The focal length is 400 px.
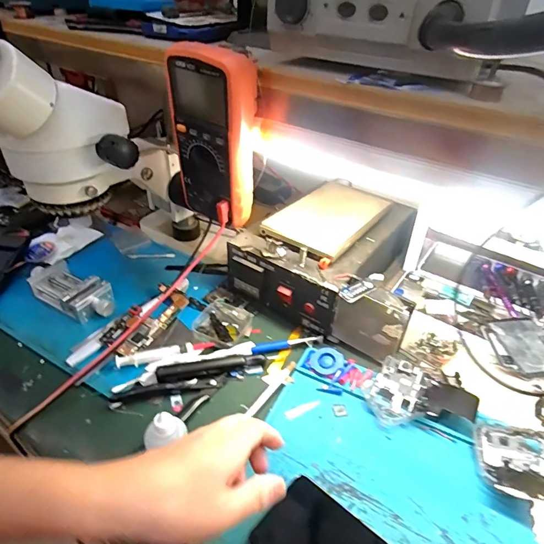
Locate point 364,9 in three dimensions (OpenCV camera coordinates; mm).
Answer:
(74, -210, 320)

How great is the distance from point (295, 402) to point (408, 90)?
323mm

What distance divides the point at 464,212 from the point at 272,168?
0.971ft

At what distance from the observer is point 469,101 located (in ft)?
1.055

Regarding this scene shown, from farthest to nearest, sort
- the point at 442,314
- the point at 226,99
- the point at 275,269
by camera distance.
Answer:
the point at 442,314, the point at 275,269, the point at 226,99

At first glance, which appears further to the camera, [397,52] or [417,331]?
[417,331]

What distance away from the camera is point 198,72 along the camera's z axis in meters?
0.368

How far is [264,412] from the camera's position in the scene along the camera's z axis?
0.424m

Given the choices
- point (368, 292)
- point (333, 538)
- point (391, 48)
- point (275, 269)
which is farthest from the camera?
point (333, 538)

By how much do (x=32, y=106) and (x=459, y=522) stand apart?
0.524 meters

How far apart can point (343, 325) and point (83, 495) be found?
330 millimetres

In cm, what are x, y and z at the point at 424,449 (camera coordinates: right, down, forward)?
(15.0, 17.4, 39.3)

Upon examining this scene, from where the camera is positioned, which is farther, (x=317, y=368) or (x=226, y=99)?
(x=317, y=368)

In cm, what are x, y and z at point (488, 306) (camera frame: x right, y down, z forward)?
(30.5, 4.9, 56.5)

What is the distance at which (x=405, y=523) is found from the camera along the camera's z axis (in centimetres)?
34.1

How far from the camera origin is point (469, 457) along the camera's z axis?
0.385m

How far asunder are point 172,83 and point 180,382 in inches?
12.31

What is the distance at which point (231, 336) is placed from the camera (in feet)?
1.635

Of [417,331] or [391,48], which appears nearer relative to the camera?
[391,48]

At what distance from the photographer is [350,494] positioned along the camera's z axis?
0.359 metres

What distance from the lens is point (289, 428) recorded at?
409 millimetres

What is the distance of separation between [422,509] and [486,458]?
8.2cm

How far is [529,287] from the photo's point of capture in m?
0.598
